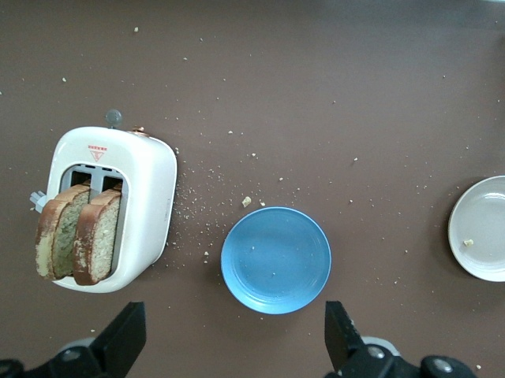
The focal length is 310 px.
Q: Would panning the wrist camera slightly left bring the white toaster located at (107, 157) nearer the image centre?
A) yes
B) no
A: A
Q: Would a small leftward shift of the gripper, as seen by the wrist camera, take it away from or toward the bread slice located at (58, 218)?
A) toward
B) away from
A: A
